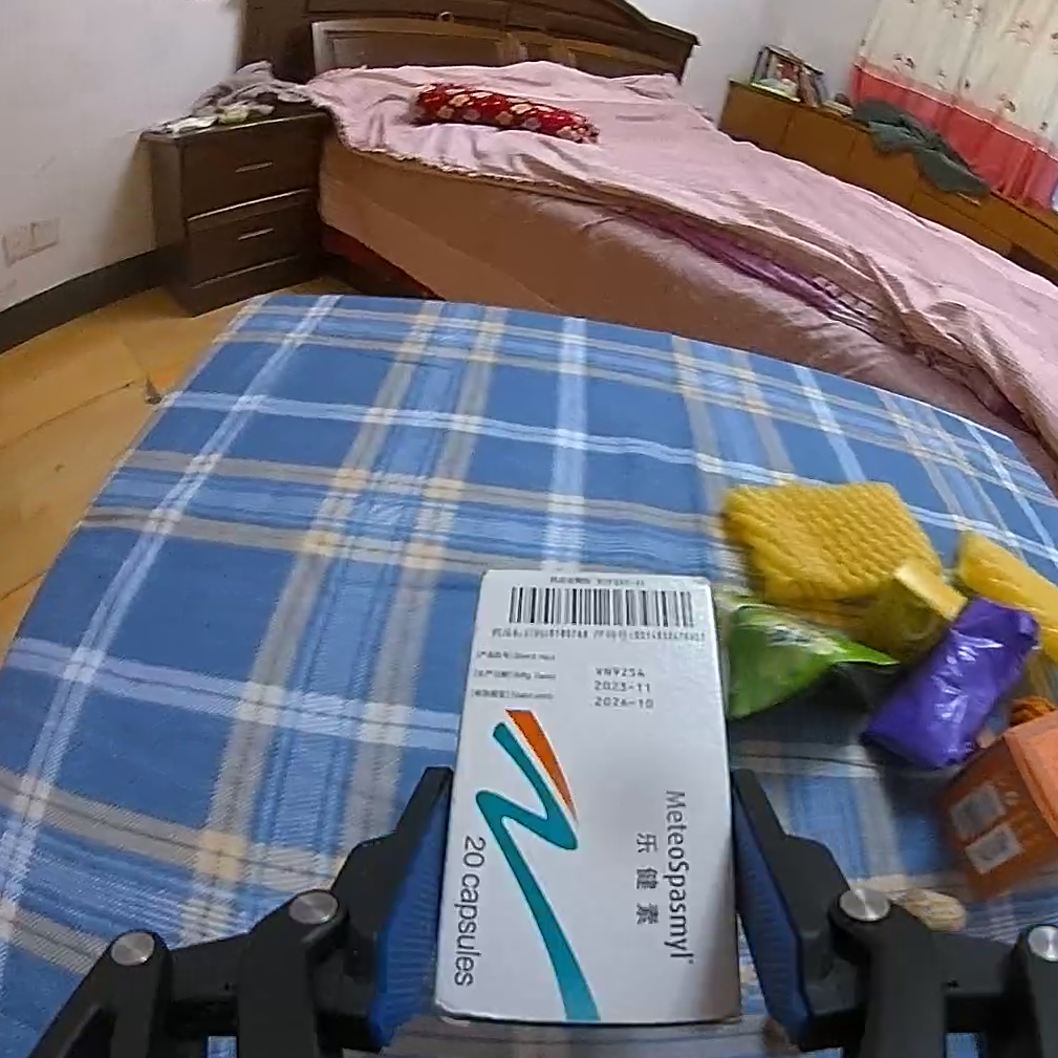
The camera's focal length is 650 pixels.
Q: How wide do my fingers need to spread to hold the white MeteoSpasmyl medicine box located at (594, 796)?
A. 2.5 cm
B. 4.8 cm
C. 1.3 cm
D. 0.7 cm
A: B
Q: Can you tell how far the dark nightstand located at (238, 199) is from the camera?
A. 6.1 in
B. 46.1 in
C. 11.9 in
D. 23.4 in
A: B
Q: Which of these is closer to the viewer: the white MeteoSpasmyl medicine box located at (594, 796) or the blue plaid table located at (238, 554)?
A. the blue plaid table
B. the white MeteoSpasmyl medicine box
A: B
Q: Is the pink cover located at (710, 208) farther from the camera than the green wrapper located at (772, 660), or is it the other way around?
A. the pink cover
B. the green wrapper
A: A
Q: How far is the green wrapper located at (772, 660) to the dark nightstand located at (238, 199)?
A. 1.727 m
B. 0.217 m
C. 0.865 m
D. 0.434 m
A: A
